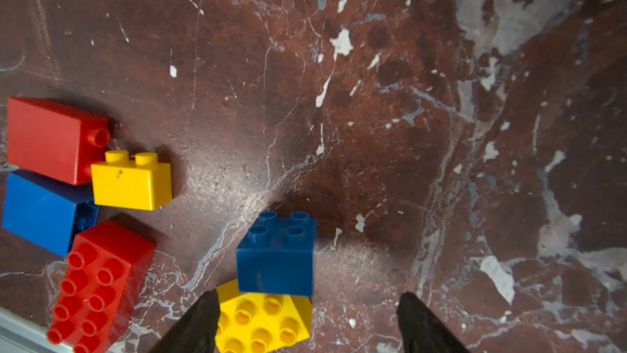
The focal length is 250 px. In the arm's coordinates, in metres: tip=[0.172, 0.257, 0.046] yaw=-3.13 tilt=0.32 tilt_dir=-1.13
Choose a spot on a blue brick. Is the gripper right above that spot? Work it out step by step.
Blue brick: at (276, 256)
Spot straight below the gripper: (304, 289)
Error right in the picture ~ -0.011 m
Error up in the picture ~ 0.013 m
Picture right, in the arm's axes = (cos(yaw), sin(yaw)) = (cos(-3.13), sin(-3.13)) = (-1.000, -0.012)
Picture up, in the arm's axes = (-sin(yaw), cos(yaw)) = (0.012, -1.000)
Move = error right * picture right + error up * picture up = -0.011 * (-1.000, -0.012) + 0.013 * (0.012, -1.000) = (0.011, -0.013) m
Target = tip + move = (0.172, 0.257) + (0.011, -0.013) = (0.183, 0.244) m
Length of the move = sqrt(0.011**2 + (-0.013)**2) = 0.017 m
Lined up (within 0.02 m)? 0.017 < 0.02, so yes
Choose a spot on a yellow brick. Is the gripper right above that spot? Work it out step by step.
Yellow brick: at (263, 324)
Spot straight below the gripper: (304, 289)
Error right in the picture ~ -0.021 m
Error up in the picture ~ -0.028 m
Picture right, in the arm's axes = (cos(yaw), sin(yaw)) = (cos(-3.13), sin(-3.13)) = (-1.000, -0.012)
Picture up, in the arm's axes = (-sin(yaw), cos(yaw)) = (0.012, -1.000)
Move = error right * picture right + error up * picture up = -0.021 * (-1.000, -0.012) + (-0.028) * (0.012, -1.000) = (0.021, 0.028) m
Target = tip + move = (0.172, 0.257) + (0.021, 0.028) = (0.193, 0.285) m
Length of the move = sqrt(0.021**2 + 0.028**2) = 0.035 m
Lined up (within 0.02 m)? 0.035 >= 0.02, so no
